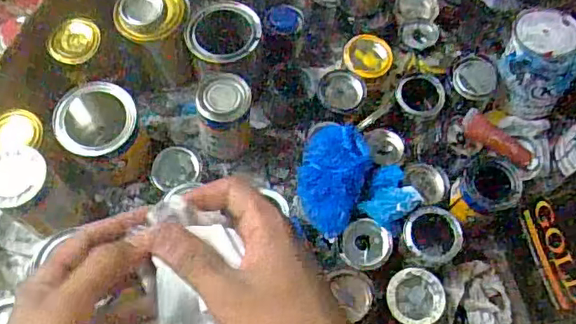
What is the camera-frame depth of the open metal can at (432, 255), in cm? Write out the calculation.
Opposite edges: (401, 236), (463, 236)
Physical size across the line of sight ≈ 8.4 cm
Apparent size = 463 − 401 = 62 px
Focal length ≈ 550 px
Depth = focal length × physical size ÷ apparent size = 550 × 8.4 ÷ 62 = 74.5 cm
